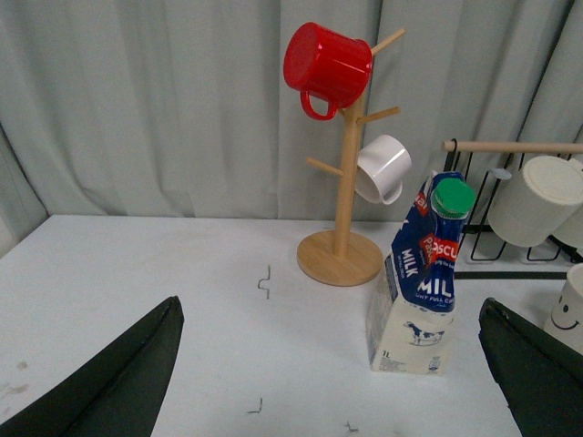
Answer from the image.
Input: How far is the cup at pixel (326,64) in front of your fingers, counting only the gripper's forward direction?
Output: 0.30 m
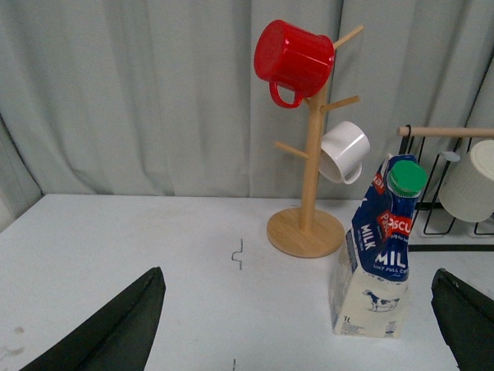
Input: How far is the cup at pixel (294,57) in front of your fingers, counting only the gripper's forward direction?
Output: 0.30 m
